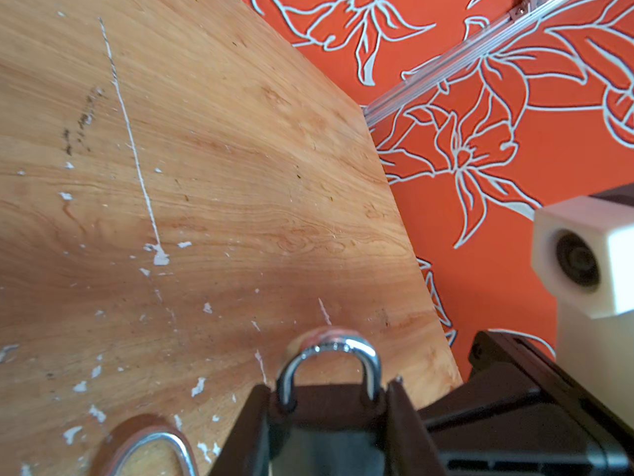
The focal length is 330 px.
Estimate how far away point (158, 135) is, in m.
0.247
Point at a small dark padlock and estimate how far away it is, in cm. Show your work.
Location: (327, 421)
Endpoints: (268, 411), (385, 411)
Span in the image = 385 - 268 = 117 px
Actual span: about 2.8 cm
Depth = focal length * actual span / span in the image = 330 * 2.8 / 117 = 7.9 cm
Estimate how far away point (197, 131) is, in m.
0.285
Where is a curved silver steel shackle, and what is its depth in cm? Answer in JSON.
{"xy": [333, 338], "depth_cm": 7.8}
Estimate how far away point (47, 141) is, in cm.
18.2
